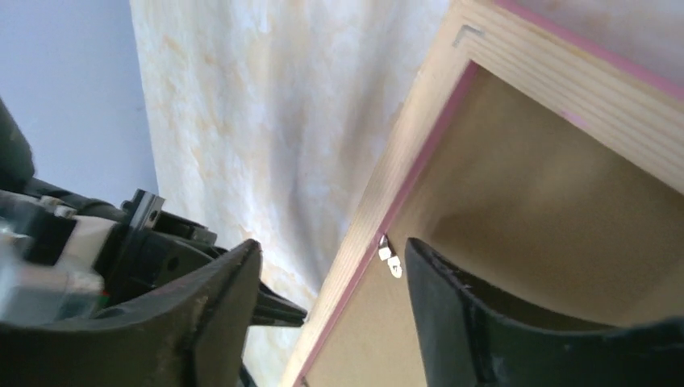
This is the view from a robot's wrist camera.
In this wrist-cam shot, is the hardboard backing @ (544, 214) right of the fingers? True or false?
True
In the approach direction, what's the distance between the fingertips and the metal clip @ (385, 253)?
Approx. 1.1cm
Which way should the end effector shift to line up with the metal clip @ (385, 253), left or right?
Right
